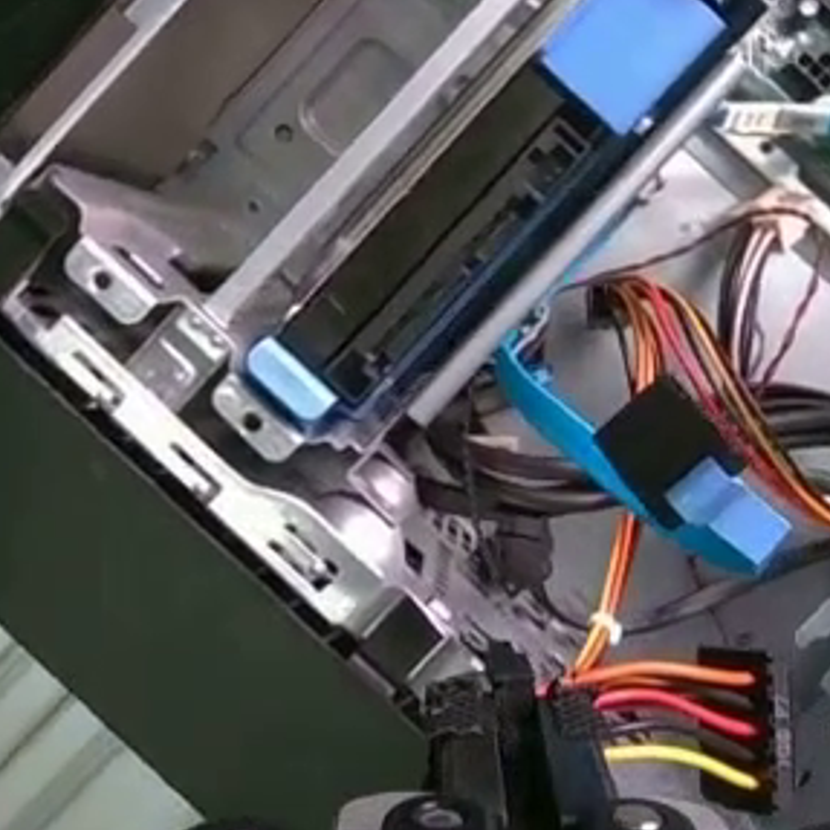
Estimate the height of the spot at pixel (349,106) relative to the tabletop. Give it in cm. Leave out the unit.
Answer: 0.0
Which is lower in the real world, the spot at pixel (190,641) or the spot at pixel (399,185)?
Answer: spot at pixel (399,185)
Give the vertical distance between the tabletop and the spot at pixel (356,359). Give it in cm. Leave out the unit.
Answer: 15.1
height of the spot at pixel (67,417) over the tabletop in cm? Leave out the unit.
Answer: 17.1
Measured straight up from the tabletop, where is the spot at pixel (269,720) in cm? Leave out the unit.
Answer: 17.0
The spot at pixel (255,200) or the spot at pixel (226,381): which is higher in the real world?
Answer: spot at pixel (226,381)
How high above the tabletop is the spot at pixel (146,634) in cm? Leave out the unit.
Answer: 17.1
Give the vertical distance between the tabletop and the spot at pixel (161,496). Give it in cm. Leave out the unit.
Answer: 17.1
